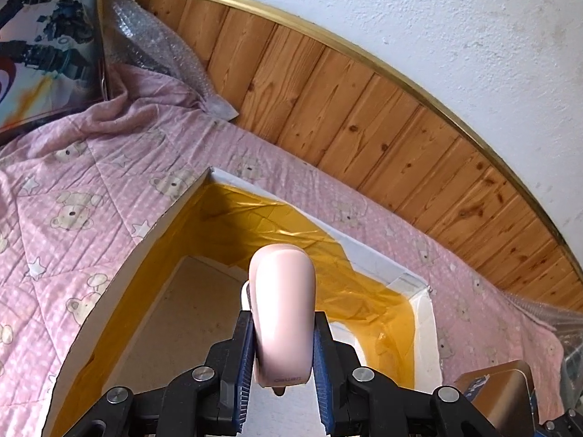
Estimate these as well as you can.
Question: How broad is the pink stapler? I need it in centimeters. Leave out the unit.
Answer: 2.3

